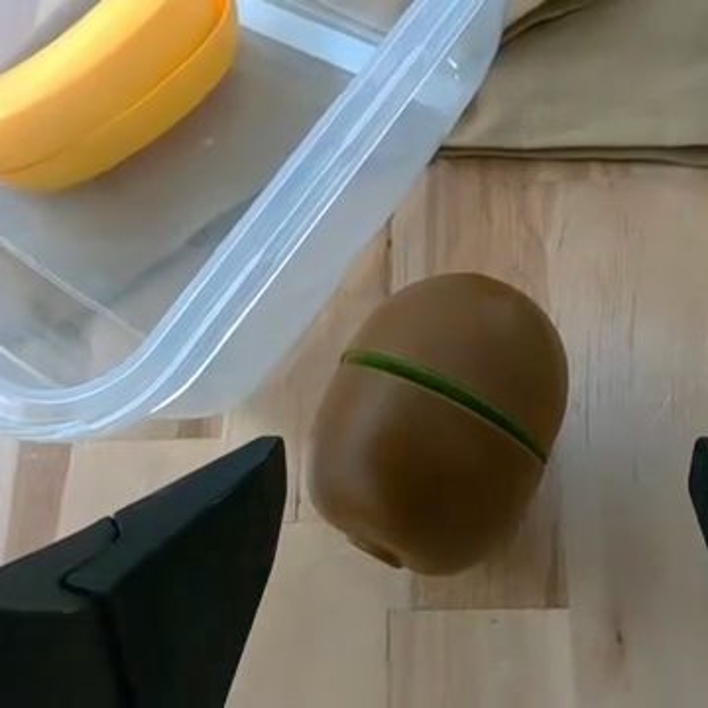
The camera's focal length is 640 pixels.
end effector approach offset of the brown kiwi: 16 mm.
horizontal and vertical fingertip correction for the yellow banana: Left 110 mm, then up 66 mm.
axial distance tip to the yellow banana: 94 mm.
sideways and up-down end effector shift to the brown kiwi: Left 11 mm, then up 1 mm.
